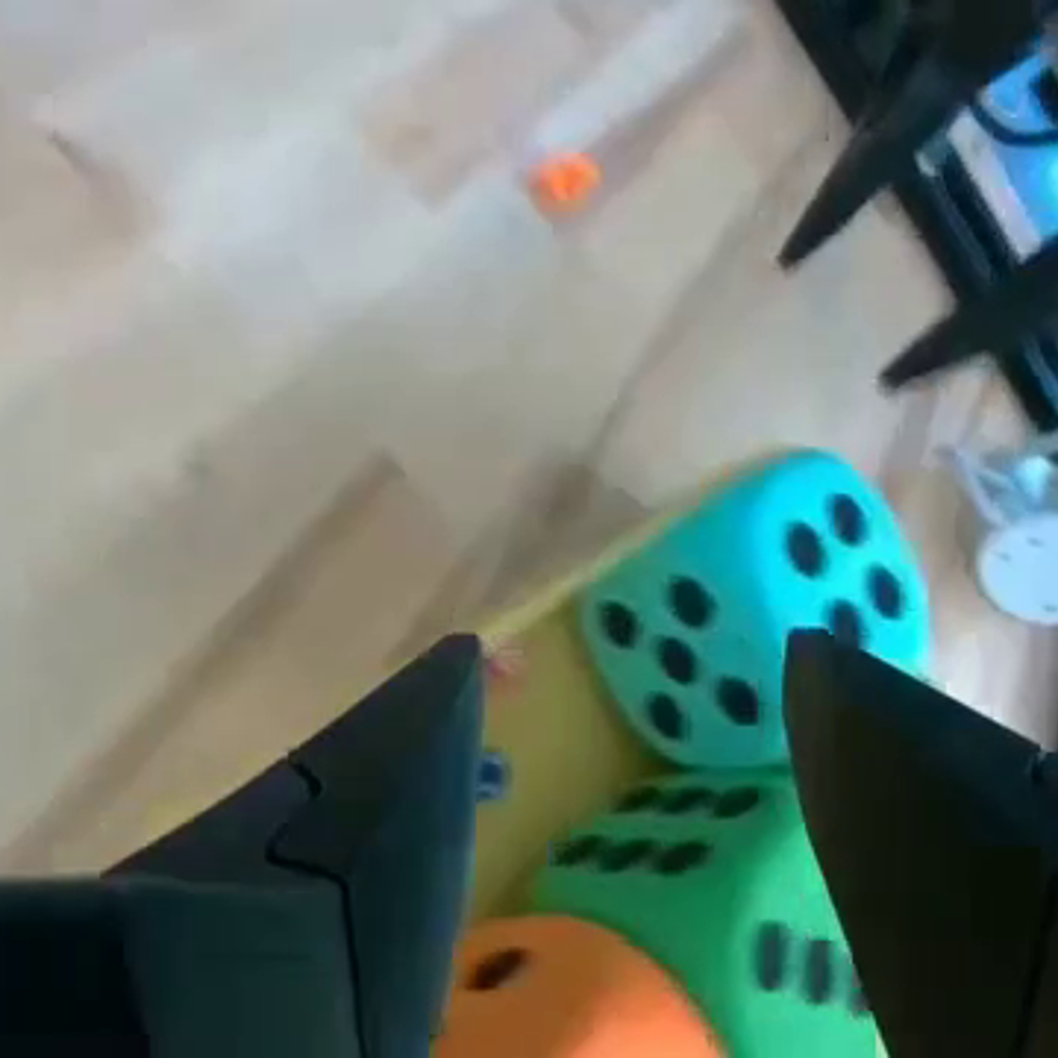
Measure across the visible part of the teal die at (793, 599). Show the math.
Actual size ≈ 10.6 cm
Opposite edges: (621, 707), (900, 533)
Size in pixels = √((900 − 621)² + (707 − 533)²) = 329 px
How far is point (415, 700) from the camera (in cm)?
8.8
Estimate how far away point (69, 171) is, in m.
0.253
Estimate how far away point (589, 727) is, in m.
0.322
